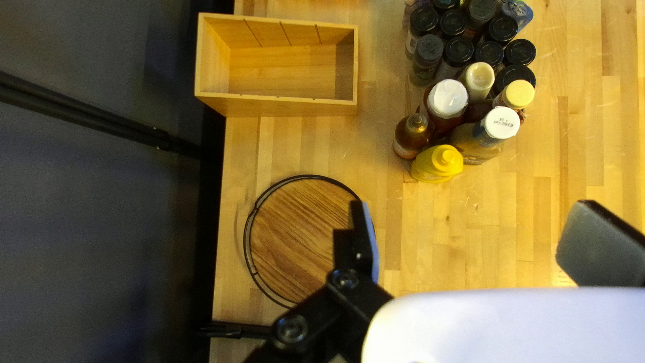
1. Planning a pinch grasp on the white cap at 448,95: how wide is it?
That'd be about 5.8 cm.
